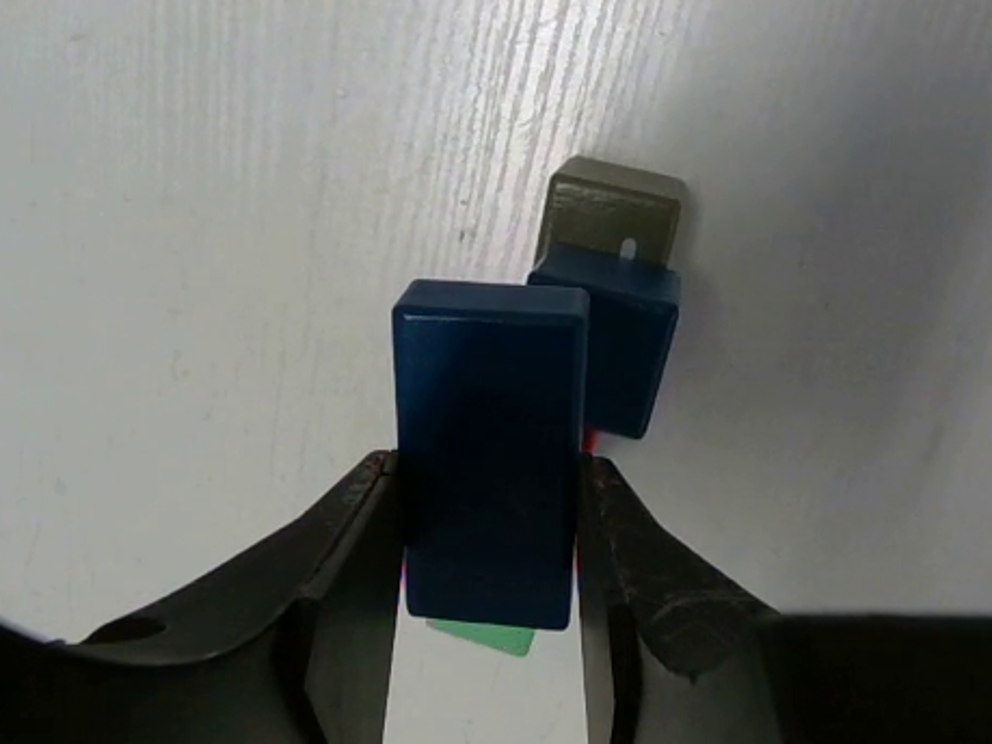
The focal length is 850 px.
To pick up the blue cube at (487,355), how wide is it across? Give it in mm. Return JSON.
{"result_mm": 29}
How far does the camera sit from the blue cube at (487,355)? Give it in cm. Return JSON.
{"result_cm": 13.0}
